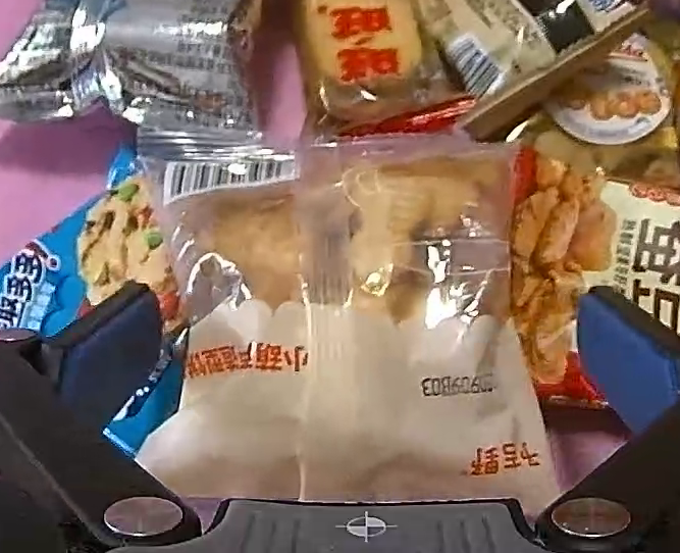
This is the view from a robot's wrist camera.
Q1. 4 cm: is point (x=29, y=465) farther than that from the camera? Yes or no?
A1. yes

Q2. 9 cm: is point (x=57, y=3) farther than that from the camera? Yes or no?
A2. yes

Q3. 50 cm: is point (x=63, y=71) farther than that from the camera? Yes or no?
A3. no

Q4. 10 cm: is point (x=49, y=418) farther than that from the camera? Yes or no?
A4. no

